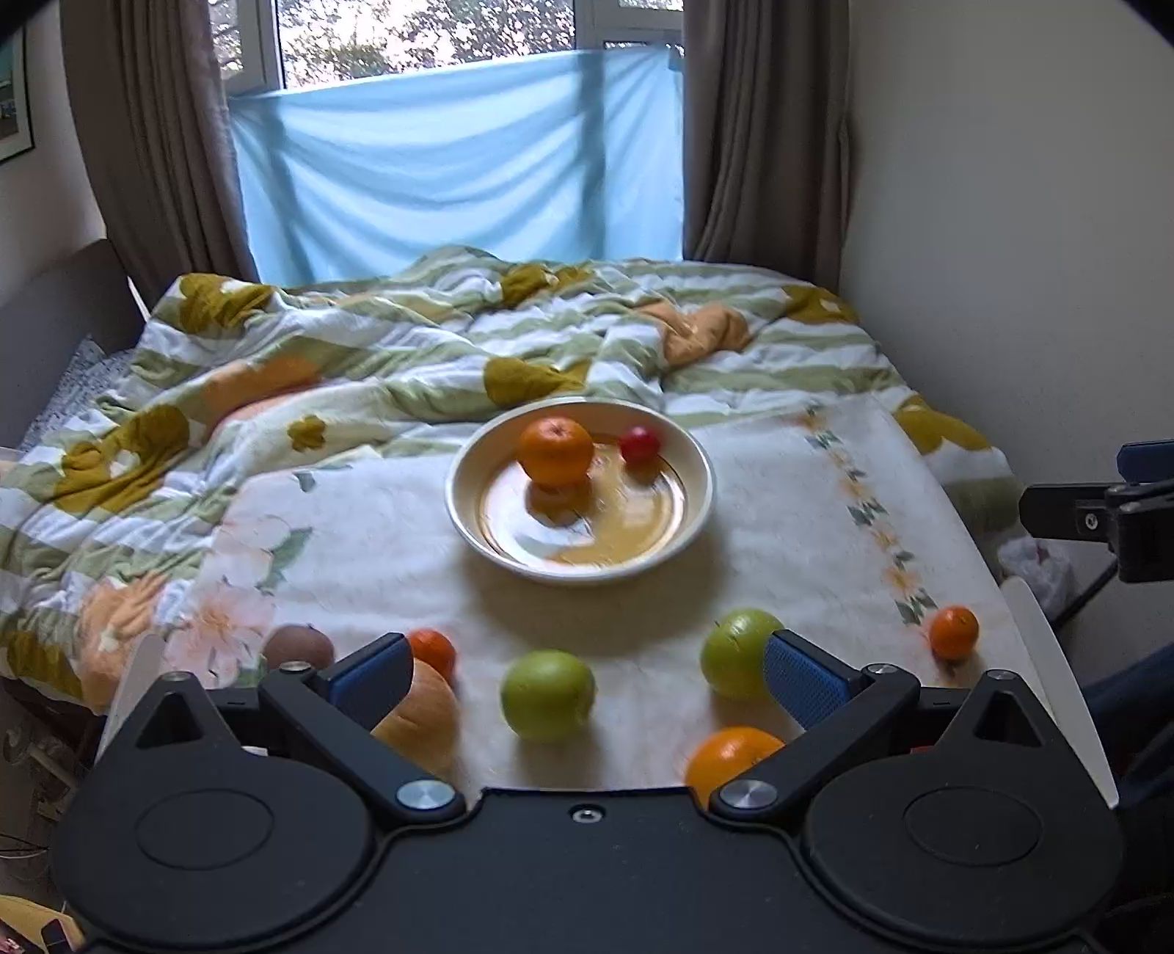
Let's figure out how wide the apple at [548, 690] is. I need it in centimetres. about 4.8 centimetres
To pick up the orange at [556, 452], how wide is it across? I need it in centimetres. about 5.7 centimetres
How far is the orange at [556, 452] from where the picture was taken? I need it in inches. about 15.7 inches
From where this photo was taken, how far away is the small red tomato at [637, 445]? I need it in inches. about 16.9 inches
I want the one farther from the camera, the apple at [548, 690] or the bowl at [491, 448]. the bowl
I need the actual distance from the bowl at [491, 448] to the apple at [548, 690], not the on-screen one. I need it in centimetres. about 23.2 centimetres
